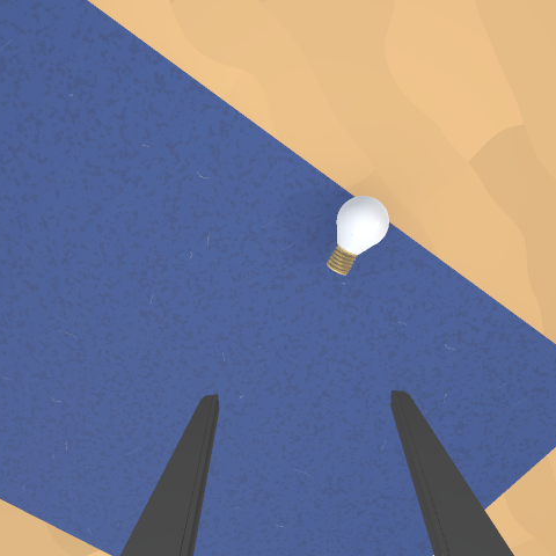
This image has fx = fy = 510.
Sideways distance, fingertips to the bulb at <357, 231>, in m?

0.029 right

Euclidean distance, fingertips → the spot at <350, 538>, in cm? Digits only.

27.0

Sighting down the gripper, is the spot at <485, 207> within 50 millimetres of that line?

No

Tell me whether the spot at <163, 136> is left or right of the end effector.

left

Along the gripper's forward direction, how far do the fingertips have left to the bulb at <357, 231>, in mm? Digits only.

135

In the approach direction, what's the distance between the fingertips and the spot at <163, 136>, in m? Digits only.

0.163

